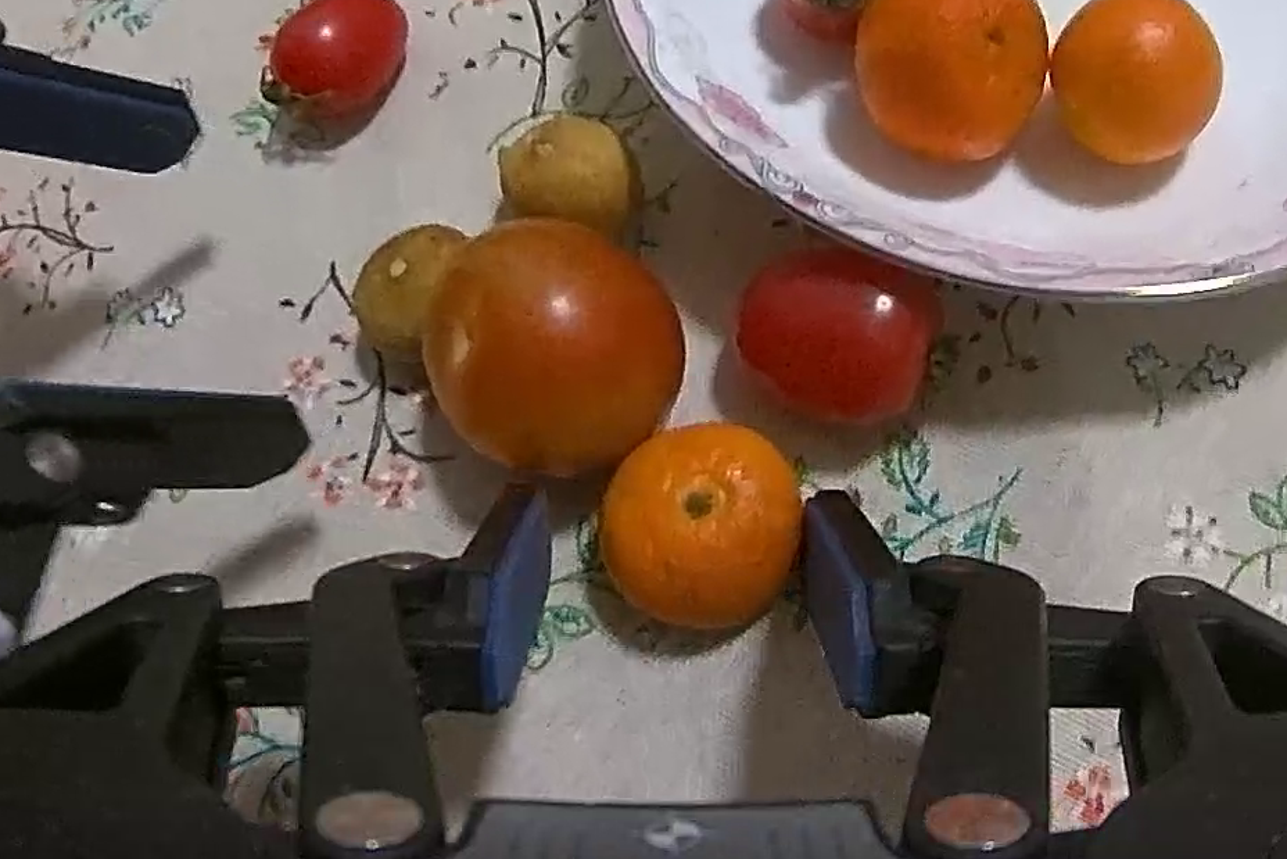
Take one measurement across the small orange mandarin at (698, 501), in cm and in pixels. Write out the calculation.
Real span ~ 3.2 cm
Edges: (698, 423), (698, 633)
Apparent span = 633 - 423 = 210 px
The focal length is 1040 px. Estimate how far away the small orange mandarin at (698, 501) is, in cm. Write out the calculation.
Depth = focal length * real span / apparent span = 1040 * 3.2 / 210 = 15.8 cm
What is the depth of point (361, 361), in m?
0.196
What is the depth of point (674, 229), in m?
0.201
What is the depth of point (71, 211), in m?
0.227
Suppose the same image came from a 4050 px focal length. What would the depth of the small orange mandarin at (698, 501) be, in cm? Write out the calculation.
Depth = focal length * real span / apparent span = 4050 * 3.2 / 210 = 61.7 cm
